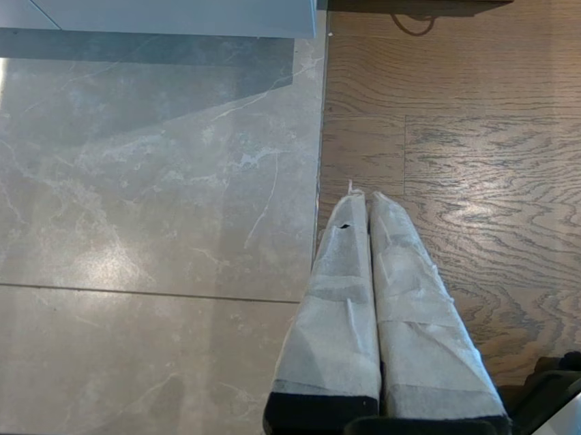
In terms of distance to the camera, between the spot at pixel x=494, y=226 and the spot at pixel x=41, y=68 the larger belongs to the spot at pixel x=41, y=68.
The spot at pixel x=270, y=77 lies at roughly 0.722 m from the camera.
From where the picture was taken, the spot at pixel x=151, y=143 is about 0.717 m away.
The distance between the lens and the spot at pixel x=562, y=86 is 0.669 m.
